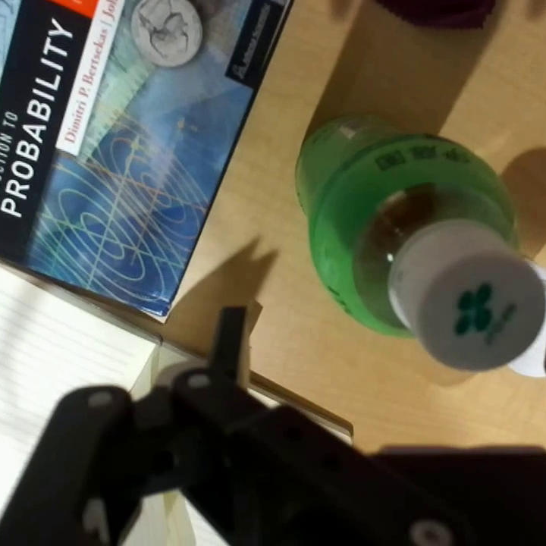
Q: I'd like the distance from the camera to the cap at 467,300.
A: About 12.0 centimeters
Q: What's the cap at 467,300's width?
A: About 3.7 centimeters
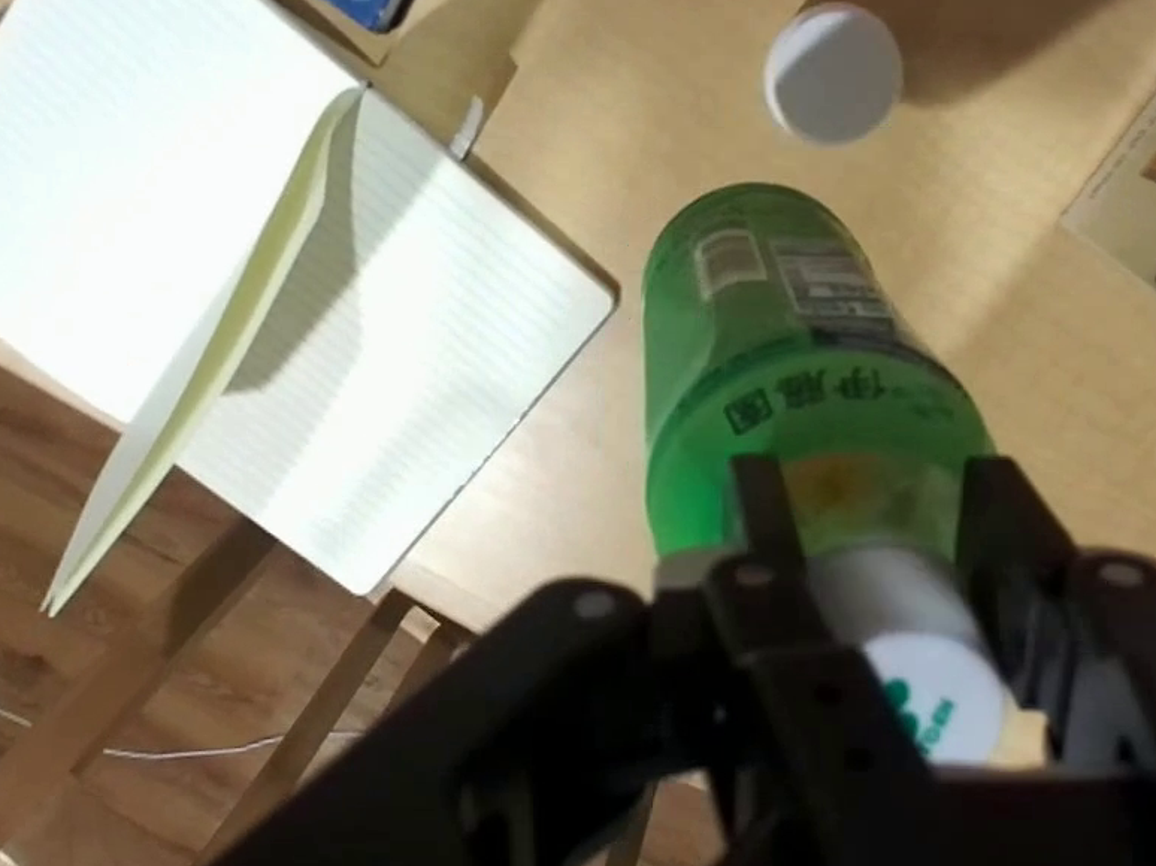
Q: I'd like the distance from the camera to the green bottle.
A: About 18.7 centimeters
